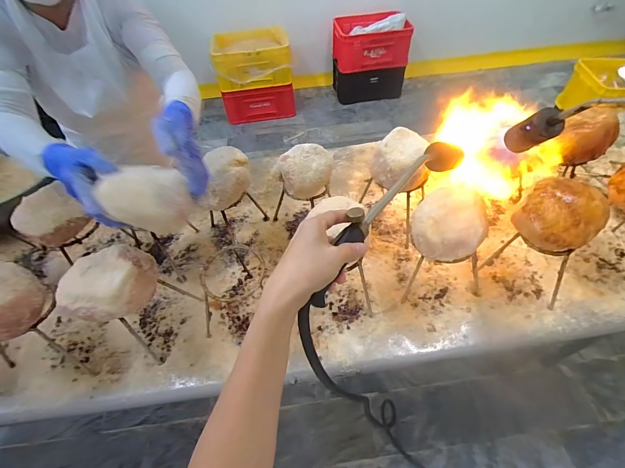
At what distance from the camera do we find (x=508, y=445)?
114.5 centimetres

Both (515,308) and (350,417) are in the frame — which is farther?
(350,417)

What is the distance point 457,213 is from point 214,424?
0.447 meters

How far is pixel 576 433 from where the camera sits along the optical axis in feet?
3.848

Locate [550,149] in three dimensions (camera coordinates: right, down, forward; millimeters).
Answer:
(478, -169, 646)

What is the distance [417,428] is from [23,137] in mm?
1430

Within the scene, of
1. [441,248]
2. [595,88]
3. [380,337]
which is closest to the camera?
[441,248]

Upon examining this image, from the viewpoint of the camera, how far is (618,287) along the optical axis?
0.673 metres

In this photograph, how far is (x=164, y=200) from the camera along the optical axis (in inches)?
17.85

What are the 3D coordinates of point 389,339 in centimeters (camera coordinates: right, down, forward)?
(15.3, 21.1, 64.0)

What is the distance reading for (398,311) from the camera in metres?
0.673

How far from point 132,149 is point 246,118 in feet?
6.517

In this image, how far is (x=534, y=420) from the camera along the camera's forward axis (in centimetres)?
118.2

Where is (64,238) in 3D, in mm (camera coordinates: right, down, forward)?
(-530, 9, 689)

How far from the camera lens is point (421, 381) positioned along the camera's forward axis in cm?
130.1

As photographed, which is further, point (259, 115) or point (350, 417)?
point (259, 115)

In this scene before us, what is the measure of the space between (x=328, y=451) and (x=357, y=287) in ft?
2.884

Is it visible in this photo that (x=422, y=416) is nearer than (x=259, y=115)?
Yes

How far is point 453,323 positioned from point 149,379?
62.8cm

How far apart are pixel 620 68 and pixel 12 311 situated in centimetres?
301.0

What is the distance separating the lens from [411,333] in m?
0.646

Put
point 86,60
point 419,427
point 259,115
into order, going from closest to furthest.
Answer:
point 86,60
point 419,427
point 259,115

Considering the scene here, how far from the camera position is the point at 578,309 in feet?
2.142
